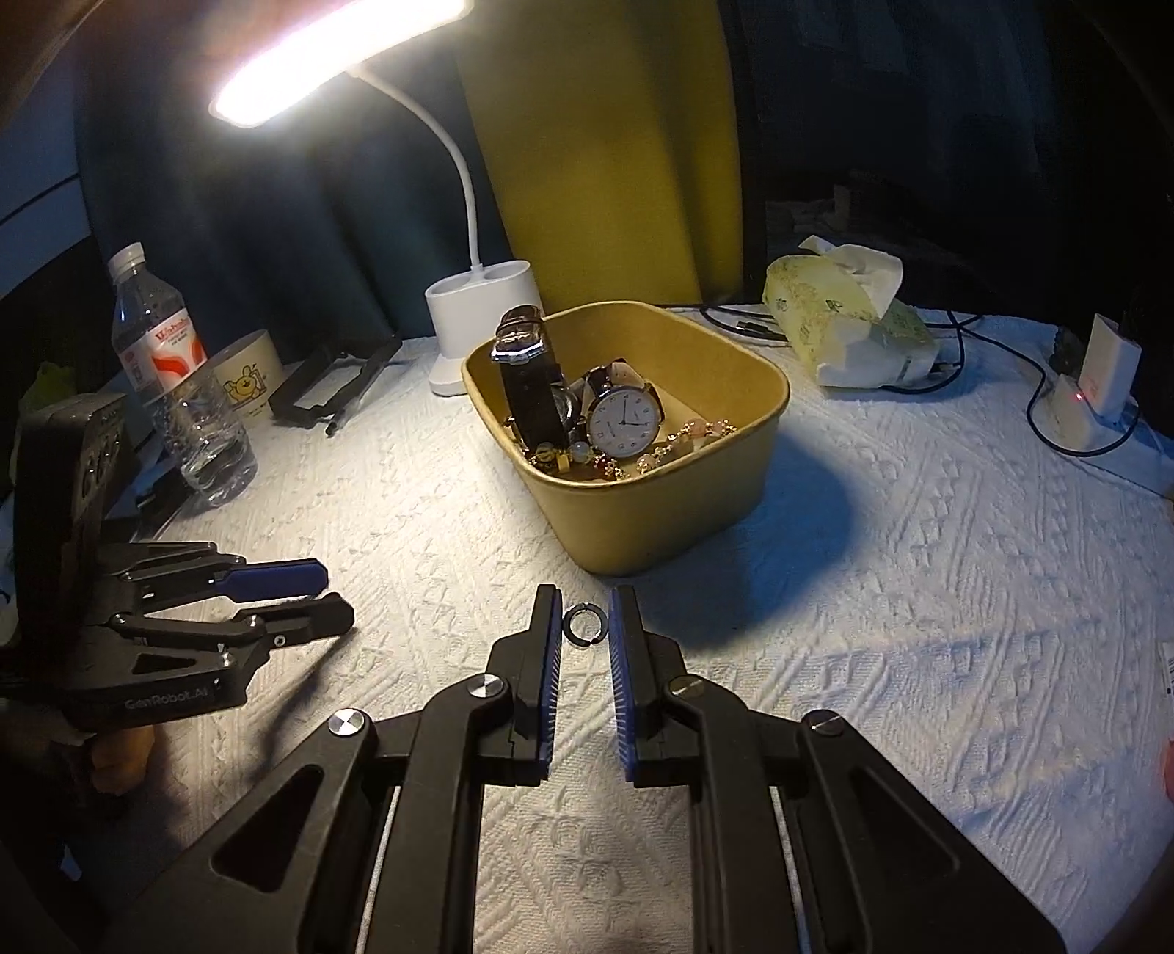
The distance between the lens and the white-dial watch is 21.0 cm.
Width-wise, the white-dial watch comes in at 3.8 cm.
